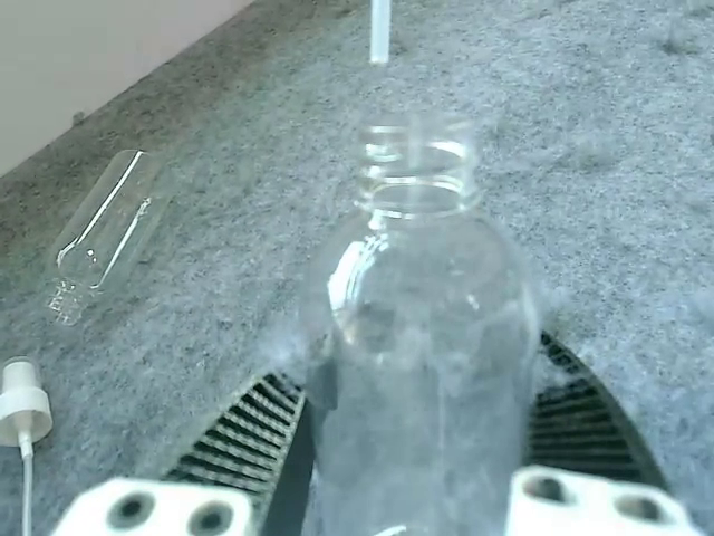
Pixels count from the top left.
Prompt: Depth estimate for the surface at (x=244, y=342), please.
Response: 24.0 cm

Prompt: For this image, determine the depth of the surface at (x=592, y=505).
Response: 7.0 cm

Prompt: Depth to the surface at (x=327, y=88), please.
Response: 37.4 cm

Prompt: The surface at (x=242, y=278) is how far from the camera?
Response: 26.8 cm

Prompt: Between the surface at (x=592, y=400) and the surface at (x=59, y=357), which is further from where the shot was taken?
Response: the surface at (x=59, y=357)

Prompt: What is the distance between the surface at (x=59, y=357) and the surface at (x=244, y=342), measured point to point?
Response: 10.3 cm

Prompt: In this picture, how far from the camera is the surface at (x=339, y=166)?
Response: 31.0 cm

